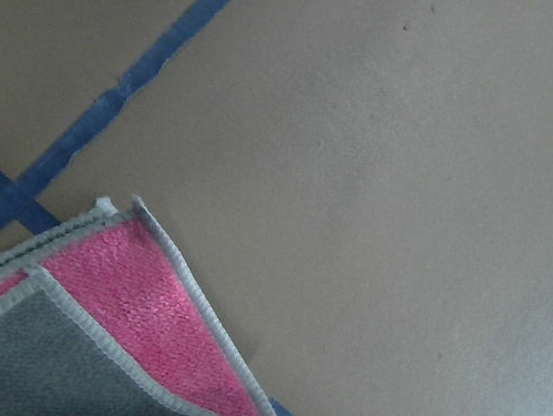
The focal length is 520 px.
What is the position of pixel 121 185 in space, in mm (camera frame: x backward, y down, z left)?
(-220, -9, 66)

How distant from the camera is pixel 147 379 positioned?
22.0 cm

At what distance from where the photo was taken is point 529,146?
11.65 inches

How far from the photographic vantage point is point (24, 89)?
0.680ft

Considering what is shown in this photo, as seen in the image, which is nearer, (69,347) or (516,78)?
(69,347)

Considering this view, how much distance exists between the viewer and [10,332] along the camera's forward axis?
0.661ft

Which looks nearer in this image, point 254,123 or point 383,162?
point 254,123

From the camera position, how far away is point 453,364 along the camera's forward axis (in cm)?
27.7

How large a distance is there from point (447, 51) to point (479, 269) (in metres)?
0.12

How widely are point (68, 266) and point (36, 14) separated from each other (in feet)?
0.34

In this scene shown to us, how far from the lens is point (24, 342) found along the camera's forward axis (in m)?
0.20

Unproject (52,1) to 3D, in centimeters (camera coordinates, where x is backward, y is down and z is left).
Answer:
(-21.1, -8.4, 9.1)

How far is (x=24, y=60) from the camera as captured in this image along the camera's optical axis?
207mm

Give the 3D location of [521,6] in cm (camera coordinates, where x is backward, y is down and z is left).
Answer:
(-29.5, -11.7, -14.2)

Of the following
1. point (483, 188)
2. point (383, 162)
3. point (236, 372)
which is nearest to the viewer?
point (236, 372)

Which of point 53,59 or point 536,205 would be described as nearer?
point 53,59

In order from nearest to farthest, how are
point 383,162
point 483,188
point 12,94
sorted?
point 12,94, point 383,162, point 483,188

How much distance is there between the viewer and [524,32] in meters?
0.29

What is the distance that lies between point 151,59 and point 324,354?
0.16 meters

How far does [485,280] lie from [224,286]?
0.15 meters

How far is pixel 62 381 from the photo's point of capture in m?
0.21

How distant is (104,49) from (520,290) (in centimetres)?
25.2

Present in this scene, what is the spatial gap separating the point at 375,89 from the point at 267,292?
11.6 centimetres
